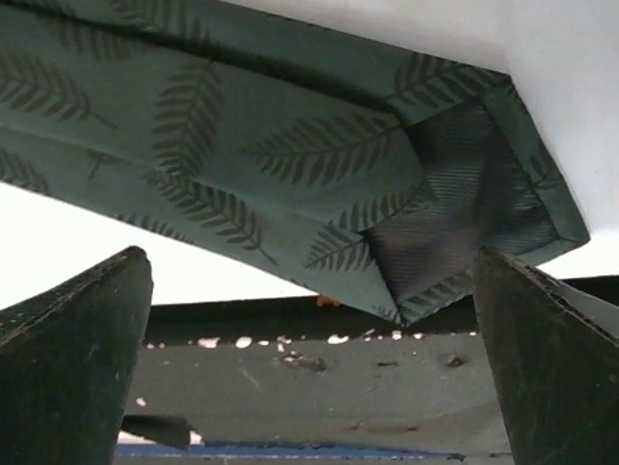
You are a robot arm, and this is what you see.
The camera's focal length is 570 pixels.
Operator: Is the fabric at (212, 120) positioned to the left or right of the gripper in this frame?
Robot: left
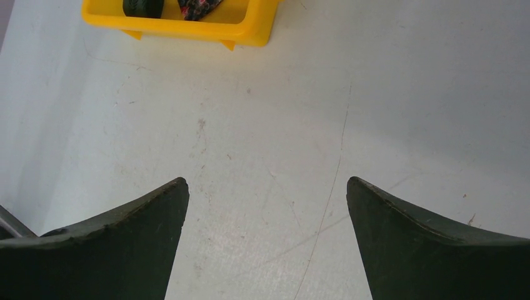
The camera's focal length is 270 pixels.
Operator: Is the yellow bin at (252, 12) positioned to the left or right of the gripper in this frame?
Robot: left
